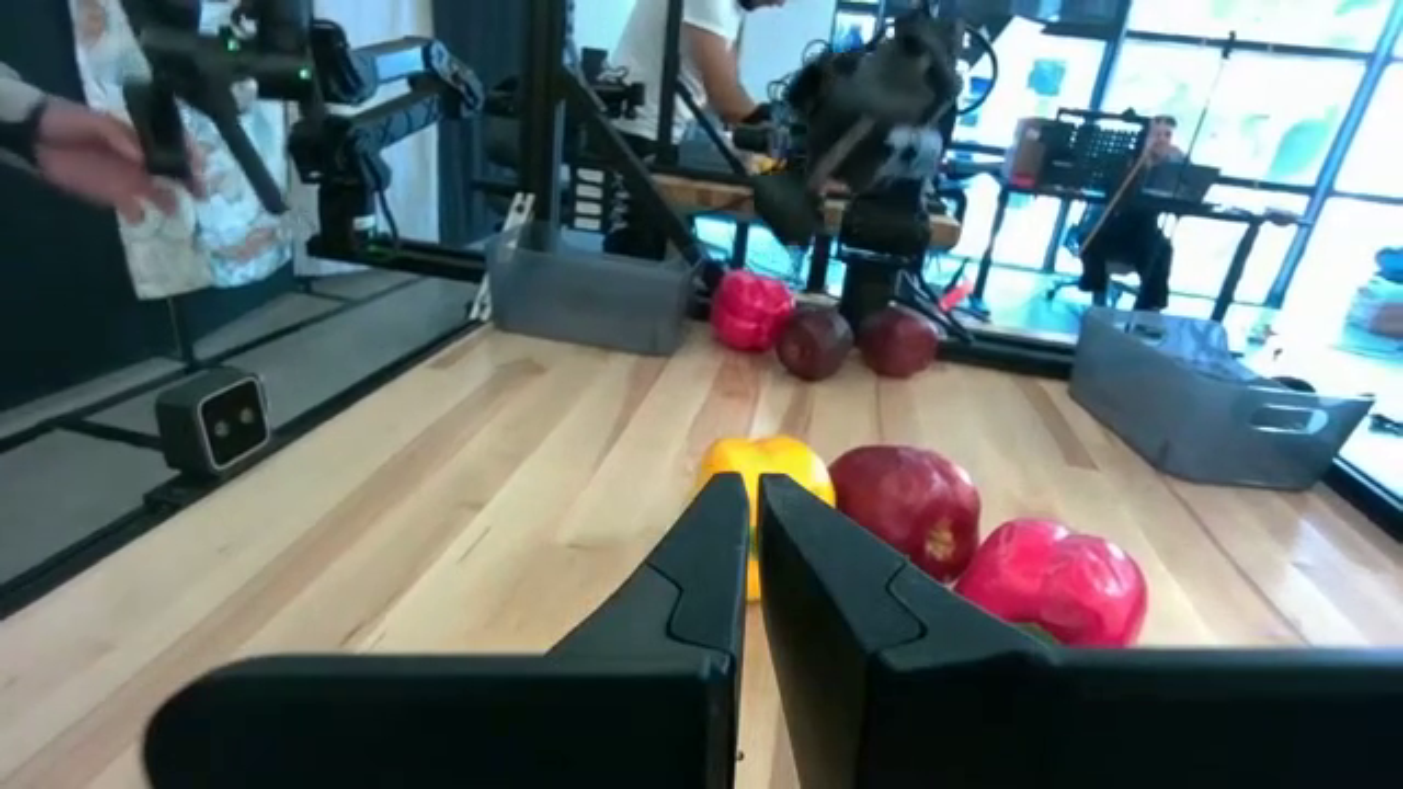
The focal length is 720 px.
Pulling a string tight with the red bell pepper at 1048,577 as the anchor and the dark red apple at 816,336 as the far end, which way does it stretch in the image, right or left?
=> left
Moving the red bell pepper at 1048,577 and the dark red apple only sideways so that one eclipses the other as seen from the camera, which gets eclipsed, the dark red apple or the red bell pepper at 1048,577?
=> the dark red apple
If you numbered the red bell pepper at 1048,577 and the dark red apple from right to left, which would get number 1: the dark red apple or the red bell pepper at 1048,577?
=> the red bell pepper
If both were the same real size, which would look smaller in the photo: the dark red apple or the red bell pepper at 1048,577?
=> the dark red apple
